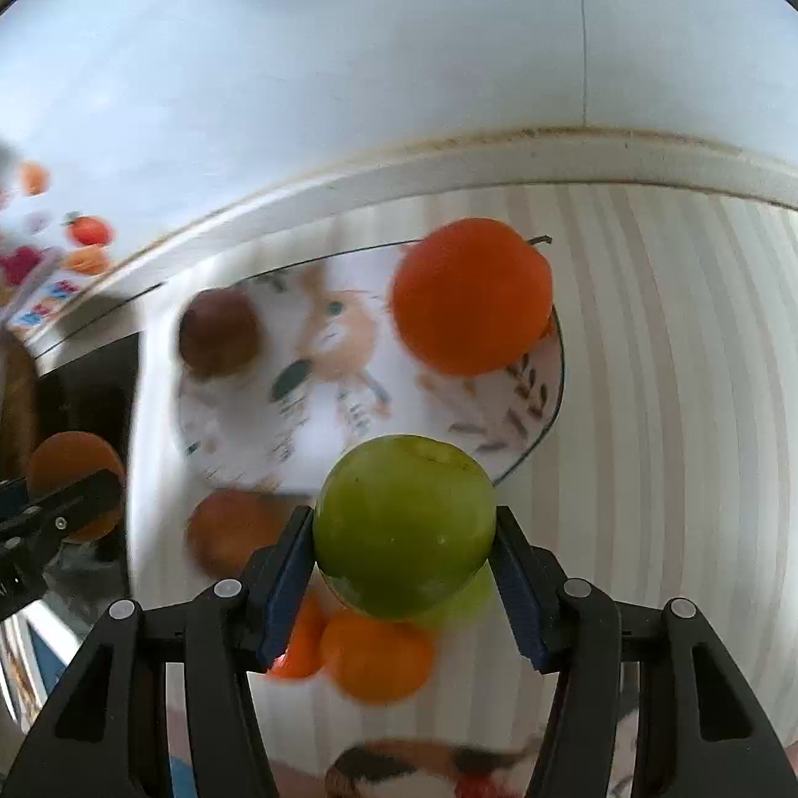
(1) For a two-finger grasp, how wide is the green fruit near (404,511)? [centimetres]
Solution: Approximately 5 centimetres
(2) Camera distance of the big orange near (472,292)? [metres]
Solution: Approximately 0.16 metres
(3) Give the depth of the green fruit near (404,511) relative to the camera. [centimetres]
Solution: Approximately 9 centimetres
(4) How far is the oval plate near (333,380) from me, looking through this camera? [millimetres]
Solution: Approximately 244 millimetres
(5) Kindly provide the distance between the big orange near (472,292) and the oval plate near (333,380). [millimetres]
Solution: Approximately 118 millimetres
